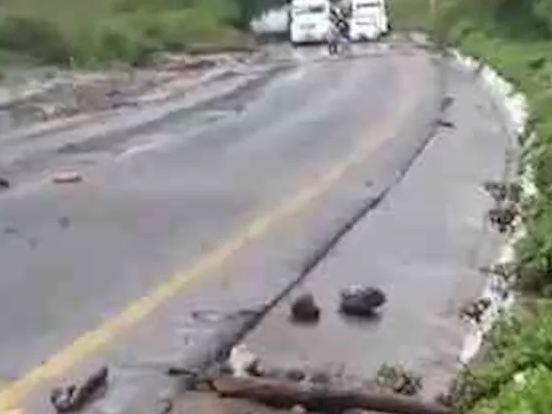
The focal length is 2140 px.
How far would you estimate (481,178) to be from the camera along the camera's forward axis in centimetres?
2424

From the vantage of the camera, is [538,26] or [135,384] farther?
[538,26]

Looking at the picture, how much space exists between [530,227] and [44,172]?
11.8 m

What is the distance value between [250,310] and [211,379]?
2731 mm

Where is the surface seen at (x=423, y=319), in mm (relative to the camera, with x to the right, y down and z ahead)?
(938, 716, 13629)

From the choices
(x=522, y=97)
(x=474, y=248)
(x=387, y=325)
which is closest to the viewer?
(x=387, y=325)

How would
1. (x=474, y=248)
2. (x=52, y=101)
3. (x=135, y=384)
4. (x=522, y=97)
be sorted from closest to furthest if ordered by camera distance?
(x=135, y=384) < (x=474, y=248) < (x=522, y=97) < (x=52, y=101)

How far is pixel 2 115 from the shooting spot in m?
45.7

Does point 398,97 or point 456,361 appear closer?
point 456,361

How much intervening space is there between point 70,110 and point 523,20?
2629 centimetres

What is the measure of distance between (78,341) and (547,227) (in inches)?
151

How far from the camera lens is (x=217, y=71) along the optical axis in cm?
6955

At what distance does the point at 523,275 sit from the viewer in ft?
47.0

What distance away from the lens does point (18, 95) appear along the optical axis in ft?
185

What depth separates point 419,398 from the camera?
10701 mm

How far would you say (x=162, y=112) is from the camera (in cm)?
4269

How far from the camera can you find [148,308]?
14148 mm

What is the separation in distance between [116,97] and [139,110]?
8.40 metres

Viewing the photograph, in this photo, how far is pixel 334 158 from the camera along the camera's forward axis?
2819 cm

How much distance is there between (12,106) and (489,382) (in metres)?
40.6

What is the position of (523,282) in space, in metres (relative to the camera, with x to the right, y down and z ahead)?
(1.64, 0.50, 14.19)

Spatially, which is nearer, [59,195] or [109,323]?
[109,323]

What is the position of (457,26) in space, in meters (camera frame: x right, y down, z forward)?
(6.72, -6.68, 79.36)
